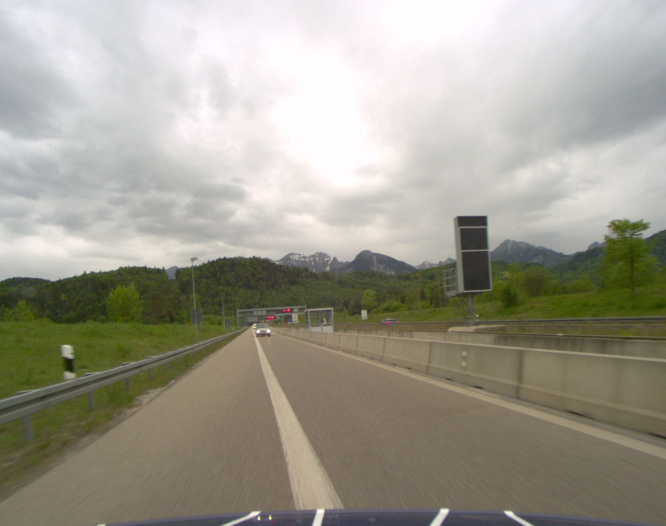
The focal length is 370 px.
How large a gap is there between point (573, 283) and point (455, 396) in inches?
1778

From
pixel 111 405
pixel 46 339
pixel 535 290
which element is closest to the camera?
pixel 111 405

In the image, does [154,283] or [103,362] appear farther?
[154,283]

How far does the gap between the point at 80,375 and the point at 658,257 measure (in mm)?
46678

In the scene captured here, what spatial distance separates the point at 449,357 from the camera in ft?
28.6

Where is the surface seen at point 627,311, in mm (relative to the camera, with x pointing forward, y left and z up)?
(28479, -22457, -3851)

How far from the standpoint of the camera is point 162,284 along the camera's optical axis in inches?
2372

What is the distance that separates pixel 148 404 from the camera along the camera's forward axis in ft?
25.4

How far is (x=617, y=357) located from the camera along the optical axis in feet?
28.4

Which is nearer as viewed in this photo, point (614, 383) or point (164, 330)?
point (614, 383)

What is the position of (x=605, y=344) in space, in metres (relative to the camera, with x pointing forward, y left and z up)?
(9.33, -6.93, -2.09)

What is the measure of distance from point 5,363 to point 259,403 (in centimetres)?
1124

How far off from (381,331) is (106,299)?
4313 centimetres

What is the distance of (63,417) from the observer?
7158 millimetres

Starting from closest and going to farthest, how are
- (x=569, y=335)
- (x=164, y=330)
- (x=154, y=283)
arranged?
1. (x=569, y=335)
2. (x=164, y=330)
3. (x=154, y=283)

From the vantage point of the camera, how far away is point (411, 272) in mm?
68306

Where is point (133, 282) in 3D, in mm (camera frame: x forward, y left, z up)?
(50539, 27832, -2840)

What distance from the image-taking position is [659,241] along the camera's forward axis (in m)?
31.0

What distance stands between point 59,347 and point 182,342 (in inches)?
661

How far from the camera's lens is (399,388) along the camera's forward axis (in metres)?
8.39

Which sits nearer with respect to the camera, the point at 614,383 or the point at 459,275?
the point at 614,383

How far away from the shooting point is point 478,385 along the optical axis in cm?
736

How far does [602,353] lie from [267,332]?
4372 centimetres
